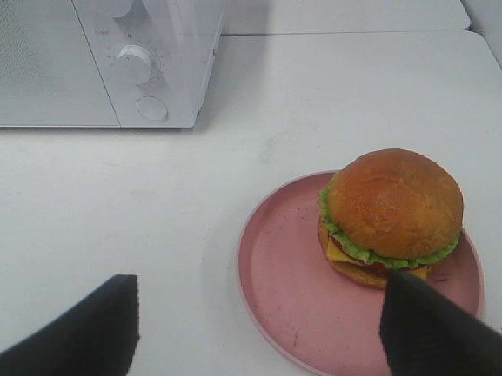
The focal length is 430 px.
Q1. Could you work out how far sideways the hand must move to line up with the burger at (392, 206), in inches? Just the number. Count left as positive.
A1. -4.1

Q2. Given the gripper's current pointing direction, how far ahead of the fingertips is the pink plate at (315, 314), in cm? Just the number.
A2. 20.7

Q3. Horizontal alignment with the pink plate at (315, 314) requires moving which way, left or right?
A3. right

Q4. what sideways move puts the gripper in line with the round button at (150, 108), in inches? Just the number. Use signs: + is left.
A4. +4.7

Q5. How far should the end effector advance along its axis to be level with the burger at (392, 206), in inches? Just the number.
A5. 7.9

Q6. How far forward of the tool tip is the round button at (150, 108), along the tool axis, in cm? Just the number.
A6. 41.3

